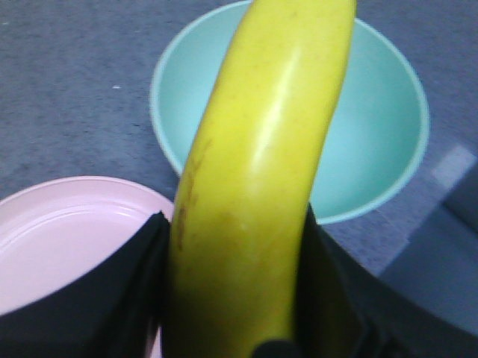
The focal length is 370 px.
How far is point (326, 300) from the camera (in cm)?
8.8
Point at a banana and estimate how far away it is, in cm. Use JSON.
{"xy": [246, 182], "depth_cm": 9.5}
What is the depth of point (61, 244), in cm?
28.3
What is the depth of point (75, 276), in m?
0.274
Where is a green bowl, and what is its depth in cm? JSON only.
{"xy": [377, 137], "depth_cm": 30.7}
